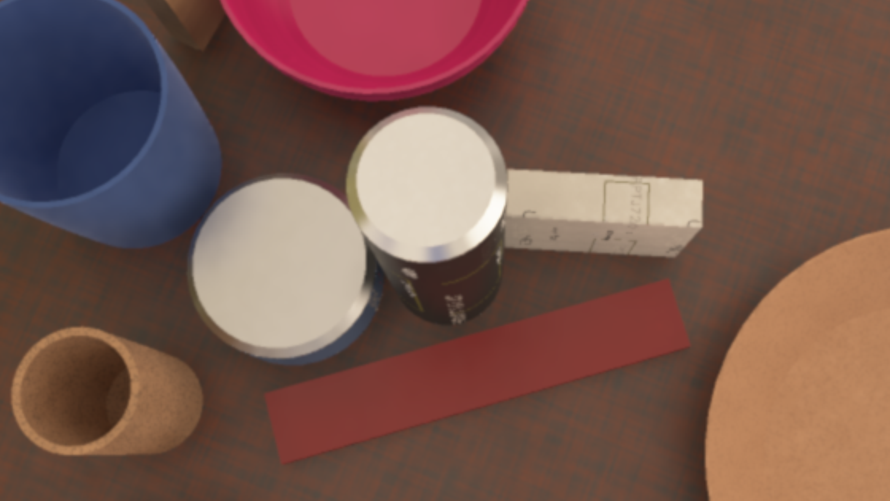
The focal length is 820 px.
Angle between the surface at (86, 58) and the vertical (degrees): 4
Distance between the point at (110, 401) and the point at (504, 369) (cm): 19
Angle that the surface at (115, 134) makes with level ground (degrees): 0
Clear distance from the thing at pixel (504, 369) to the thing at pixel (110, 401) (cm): 3
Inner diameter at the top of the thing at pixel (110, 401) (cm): 4
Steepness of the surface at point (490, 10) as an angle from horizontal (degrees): 41
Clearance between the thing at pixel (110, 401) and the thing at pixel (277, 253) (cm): 2
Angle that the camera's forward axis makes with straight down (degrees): 15
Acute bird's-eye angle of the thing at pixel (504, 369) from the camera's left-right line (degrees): 15
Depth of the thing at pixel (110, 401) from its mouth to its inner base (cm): 7
